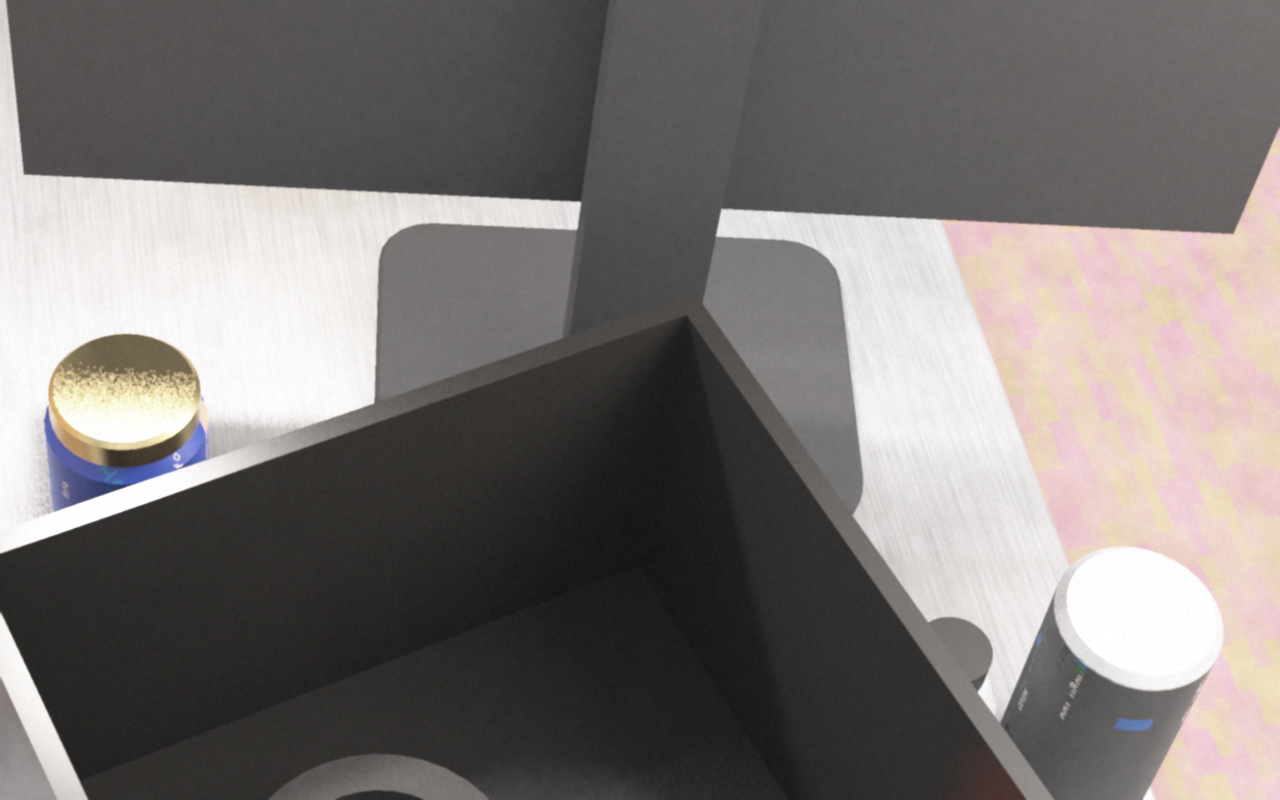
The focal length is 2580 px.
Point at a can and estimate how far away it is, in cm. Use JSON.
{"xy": [1113, 674], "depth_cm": 97.3}
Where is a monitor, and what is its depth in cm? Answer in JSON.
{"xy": [663, 144], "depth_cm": 103.1}
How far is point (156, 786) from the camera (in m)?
1.03
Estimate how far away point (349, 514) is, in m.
0.98
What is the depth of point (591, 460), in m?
1.04
